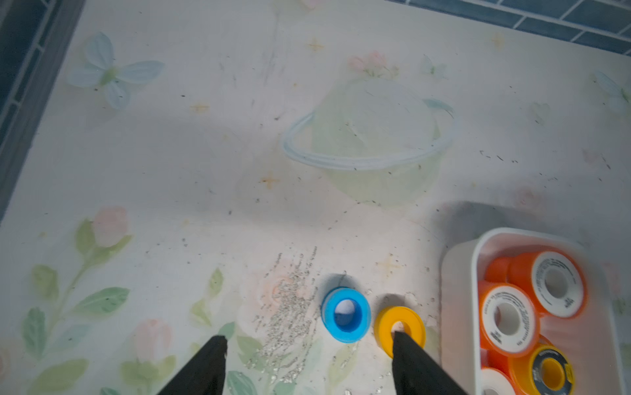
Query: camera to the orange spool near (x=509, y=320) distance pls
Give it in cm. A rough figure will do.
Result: It's about 25 centimetres away.
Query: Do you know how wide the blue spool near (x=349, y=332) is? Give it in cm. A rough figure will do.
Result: 6 centimetres or so.
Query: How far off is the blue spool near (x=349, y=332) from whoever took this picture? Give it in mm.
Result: The depth is 247 millimetres.
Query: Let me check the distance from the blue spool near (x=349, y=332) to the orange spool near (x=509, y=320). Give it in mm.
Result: I get 181 millimetres.
